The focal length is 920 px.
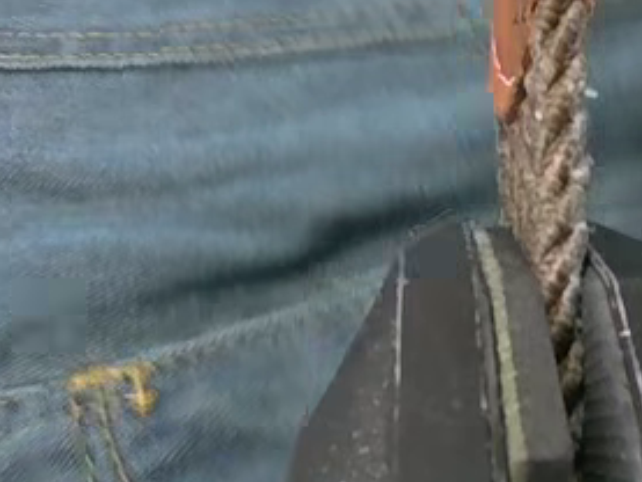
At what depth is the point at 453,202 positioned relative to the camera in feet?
0.55

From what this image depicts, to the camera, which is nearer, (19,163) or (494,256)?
(494,256)

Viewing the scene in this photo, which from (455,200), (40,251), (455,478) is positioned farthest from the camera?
(40,251)

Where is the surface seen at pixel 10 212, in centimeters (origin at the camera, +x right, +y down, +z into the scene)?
(-6.9, -0.6, 21.5)

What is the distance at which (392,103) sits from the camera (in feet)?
0.60

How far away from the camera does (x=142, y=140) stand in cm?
21.0

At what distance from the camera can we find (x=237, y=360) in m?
0.17

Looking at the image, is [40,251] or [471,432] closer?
[471,432]

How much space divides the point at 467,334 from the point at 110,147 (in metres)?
0.16

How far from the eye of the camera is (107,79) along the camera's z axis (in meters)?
0.22

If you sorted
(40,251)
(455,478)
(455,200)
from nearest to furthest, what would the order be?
(455,478), (455,200), (40,251)

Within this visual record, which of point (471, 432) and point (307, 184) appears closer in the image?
point (471, 432)

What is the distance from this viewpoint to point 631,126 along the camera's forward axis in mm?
155

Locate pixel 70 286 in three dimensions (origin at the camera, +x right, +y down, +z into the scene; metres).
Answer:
(-0.051, 0.009, 0.197)

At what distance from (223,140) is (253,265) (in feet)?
0.11

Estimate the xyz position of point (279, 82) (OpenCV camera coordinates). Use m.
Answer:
(-0.009, -0.034, 0.201)

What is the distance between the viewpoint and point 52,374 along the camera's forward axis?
18.7 cm

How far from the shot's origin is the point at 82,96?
0.22 m

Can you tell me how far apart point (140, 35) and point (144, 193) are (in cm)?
4.6

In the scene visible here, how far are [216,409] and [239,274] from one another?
0.088 feet

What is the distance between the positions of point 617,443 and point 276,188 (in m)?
0.13

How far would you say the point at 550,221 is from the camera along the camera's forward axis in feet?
0.25

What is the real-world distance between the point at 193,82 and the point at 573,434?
0.523ft
